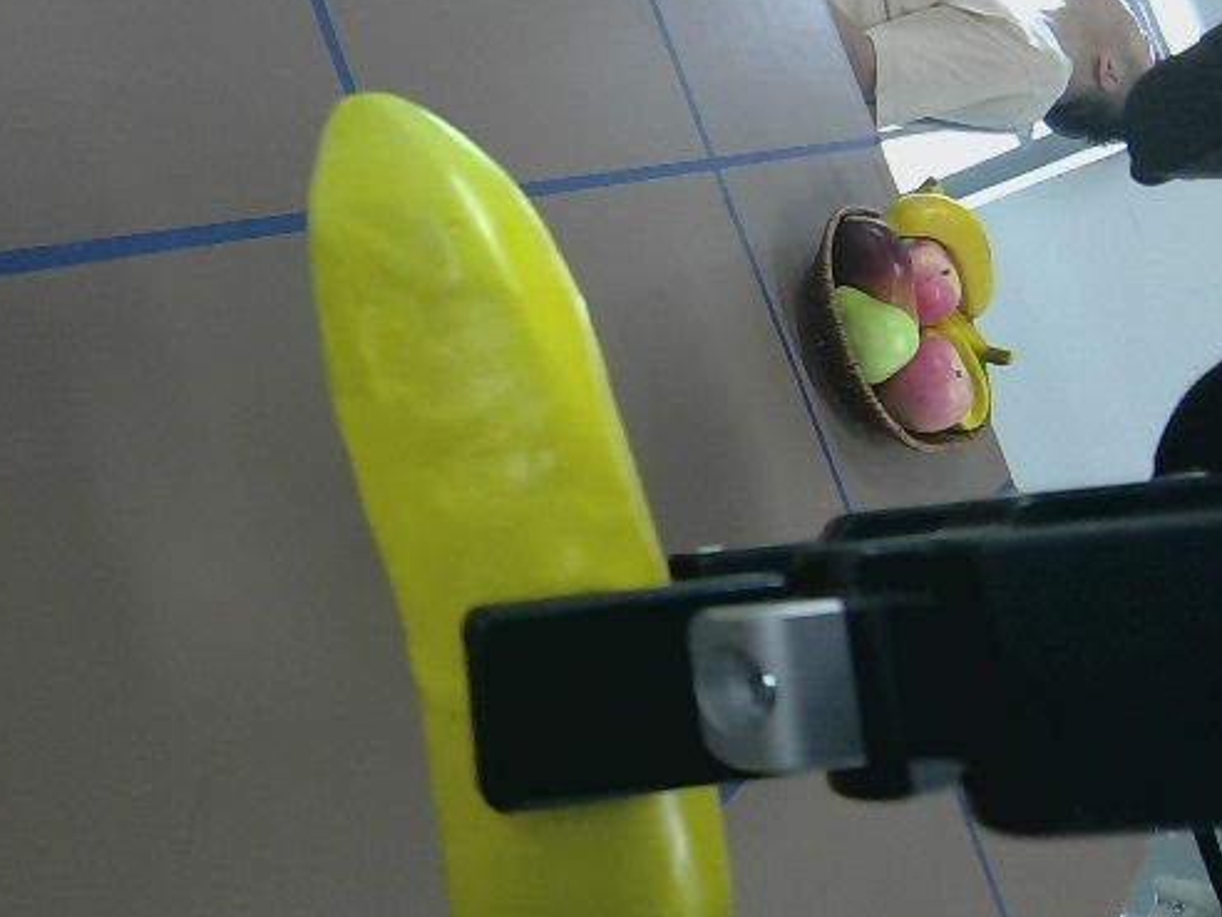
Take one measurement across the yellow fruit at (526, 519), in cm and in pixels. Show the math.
Real size ~ 3.6 cm
Edge pixels: (380, 553), (641, 493)
Size in pixels = sqrt((641 - 380)**2 + (553 - 493)**2) = 268 px
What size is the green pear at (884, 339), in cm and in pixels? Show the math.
Real size ~ 7.1 cm
Edge pixels: (861, 292), (899, 367)
Size in pixels = sqrt((899 - 861)**2 + (367 - 292)**2) = 84 px
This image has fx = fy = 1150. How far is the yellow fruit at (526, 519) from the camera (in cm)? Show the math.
Depth = focal length * real size / size in pixels = 1150 * 3.6 / 268 = 15.4 cm
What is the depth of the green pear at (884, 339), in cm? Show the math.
Depth = focal length * real size / size in pixels = 1150 * 7.1 / 84 = 97.2 cm
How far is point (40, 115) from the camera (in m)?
0.502
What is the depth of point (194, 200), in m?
0.550
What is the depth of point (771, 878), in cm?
72.3
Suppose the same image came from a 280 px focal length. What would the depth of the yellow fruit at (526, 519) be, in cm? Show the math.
Depth = focal length * real size / size in pixels = 280 * 3.6 / 268 = 3.8 cm
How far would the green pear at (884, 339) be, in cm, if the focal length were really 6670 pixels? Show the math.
Depth = focal length * real size / size in pixels = 6670 * 7.1 / 84 = 563.8 cm
